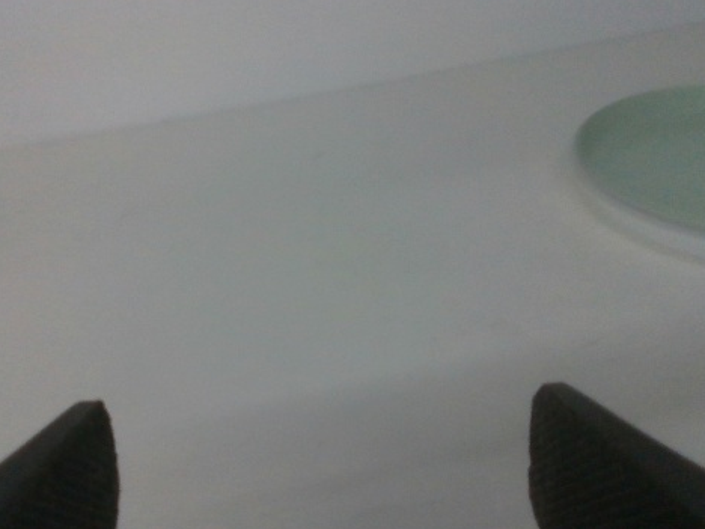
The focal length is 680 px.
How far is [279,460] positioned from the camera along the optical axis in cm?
28.3

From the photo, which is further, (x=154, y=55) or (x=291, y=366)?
(x=154, y=55)

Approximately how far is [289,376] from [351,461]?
0.06 metres

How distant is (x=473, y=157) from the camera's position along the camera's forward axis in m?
0.48

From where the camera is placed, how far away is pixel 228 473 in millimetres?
282

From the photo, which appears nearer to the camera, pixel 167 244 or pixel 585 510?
pixel 585 510

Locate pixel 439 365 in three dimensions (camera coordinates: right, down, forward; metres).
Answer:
(0.040, 0.047, 0.318)

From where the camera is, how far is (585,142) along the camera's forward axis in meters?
0.46

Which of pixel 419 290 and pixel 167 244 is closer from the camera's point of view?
pixel 419 290

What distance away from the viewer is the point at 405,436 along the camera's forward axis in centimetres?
28.6

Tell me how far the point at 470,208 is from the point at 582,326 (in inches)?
4.95

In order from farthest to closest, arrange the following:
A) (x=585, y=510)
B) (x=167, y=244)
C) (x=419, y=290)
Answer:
1. (x=167, y=244)
2. (x=419, y=290)
3. (x=585, y=510)

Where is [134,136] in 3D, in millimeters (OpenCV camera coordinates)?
(-191, -113, 592)

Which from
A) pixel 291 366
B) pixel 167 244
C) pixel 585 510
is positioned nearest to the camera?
pixel 585 510

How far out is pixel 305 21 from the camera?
0.59 m

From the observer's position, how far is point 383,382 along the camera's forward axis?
1.027 ft

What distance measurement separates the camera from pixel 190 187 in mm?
498

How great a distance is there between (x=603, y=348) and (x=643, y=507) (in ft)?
0.79

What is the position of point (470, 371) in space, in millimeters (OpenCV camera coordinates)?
(53, 49, 312)

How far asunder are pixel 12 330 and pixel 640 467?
1.214 ft

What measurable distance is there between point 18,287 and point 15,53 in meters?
0.26

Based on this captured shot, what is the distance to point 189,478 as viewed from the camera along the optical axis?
281 mm

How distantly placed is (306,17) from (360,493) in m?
0.45
